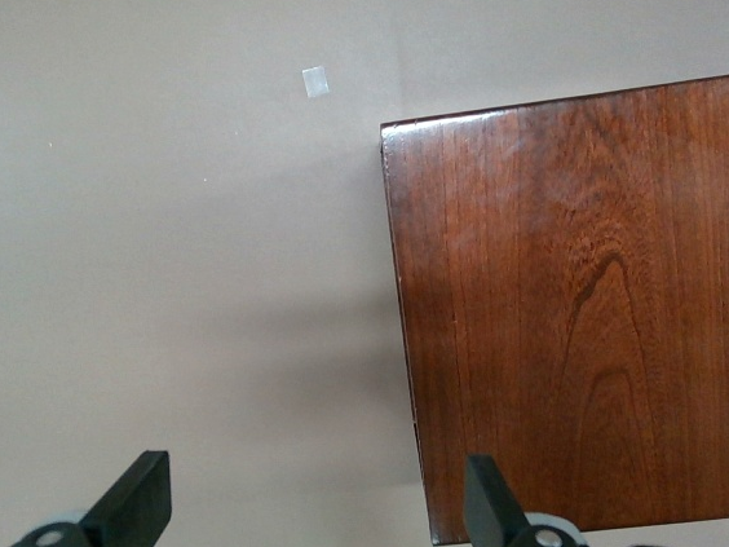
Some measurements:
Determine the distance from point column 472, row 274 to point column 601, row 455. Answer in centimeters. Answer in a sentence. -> I get 18 cm.
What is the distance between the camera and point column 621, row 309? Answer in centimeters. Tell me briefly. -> 38 cm.
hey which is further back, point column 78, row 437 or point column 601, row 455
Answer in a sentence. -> Point column 78, row 437 is further away.
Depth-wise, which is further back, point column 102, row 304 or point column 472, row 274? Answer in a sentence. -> It would be point column 102, row 304.
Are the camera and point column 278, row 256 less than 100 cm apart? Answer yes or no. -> Yes.
